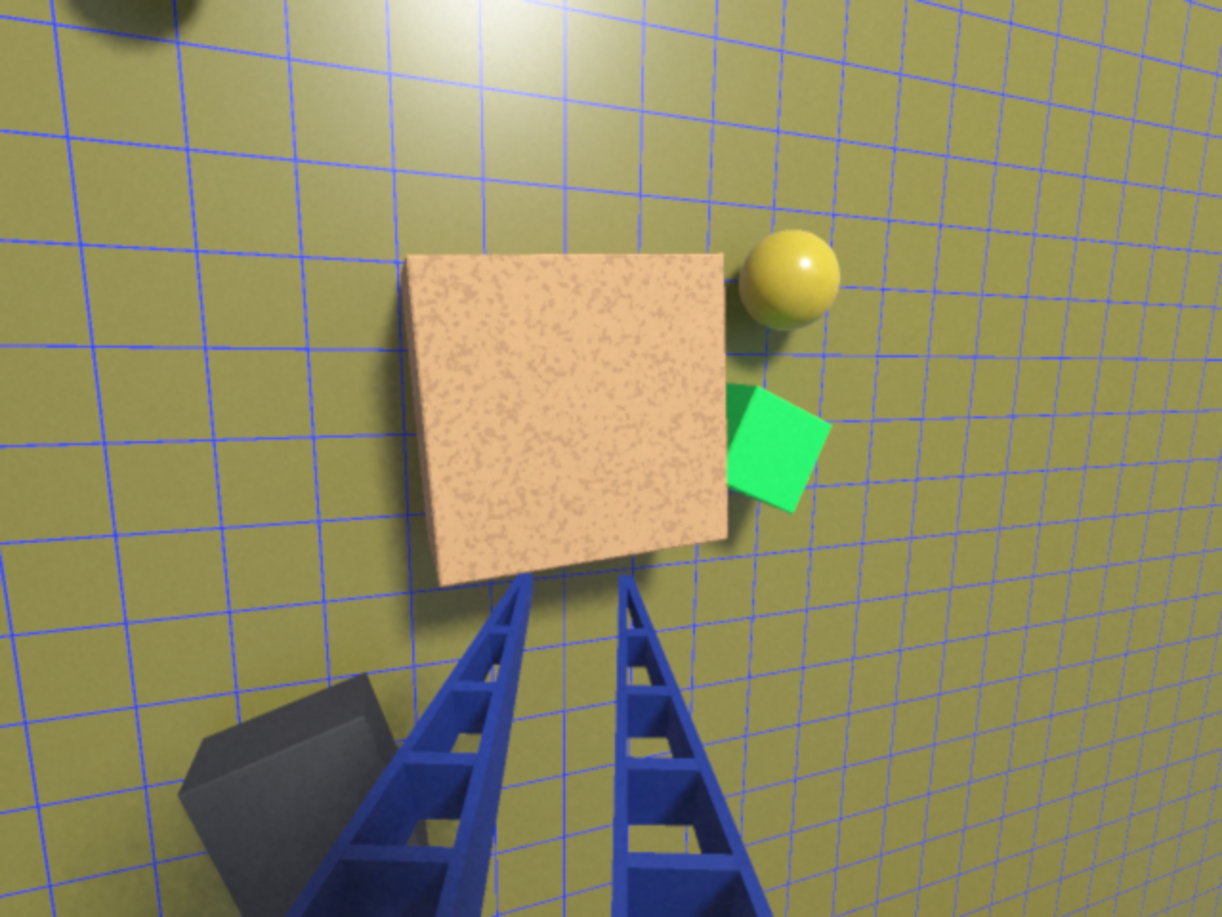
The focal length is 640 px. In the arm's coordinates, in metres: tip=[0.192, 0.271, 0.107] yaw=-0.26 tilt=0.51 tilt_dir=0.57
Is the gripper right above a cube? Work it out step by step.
Cube: at (770, 446)
Spot straight below the gripper: (524, 520)
Offset right in the image ≈ 0.111 m
Offset up in the image ≈ 0.020 m
Image right, in the arm's axes = (cos(yaw), sin(yaw)) = (cos(-0.26), sin(-0.26)) = (0.966, -0.257)
Image up, in the arm's axes = (-sin(yaw), cos(yaw)) = (0.257, 0.966)
Move = offset right · image right + offset up · image up = 0.111 · (0.966, -0.257) + 0.020 · (0.257, 0.966) = (0.112, -0.009) m
Target = tip + move = (0.192, 0.271) + (0.112, -0.009) = (0.304, 0.262) m
Length of the move = √(0.112² + (-0.009)²) = 0.112 m
Lined up (within 0.02 m)? 0.112 ≥ 0.02, so no
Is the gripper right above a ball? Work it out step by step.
Ball: at (789, 279)
Spot straight below the gripper: (524, 520)
Offset right in the image ≈ 0.118 m
Offset up in the image ≈ 0.090 m
Image right, in the arm's axes = (cos(yaw), sin(yaw)) = (cos(-0.26), sin(-0.26)) = (0.966, -0.257)
Image up, in the arm's axes = (-sin(yaw), cos(yaw)) = (0.257, 0.966)
Move = offset right · image right + offset up · image up = 0.118 · (0.966, -0.257) + 0.090 · (0.257, 0.966) = (0.137, 0.057) m
Target = tip + move = (0.192, 0.271) + (0.137, 0.057) = (0.329, 0.328) m
Length of the move = √(0.137² + 0.057²) = 0.148 m
Lined up (within 0.02 m)? 0.148 ≥ 0.02, so no
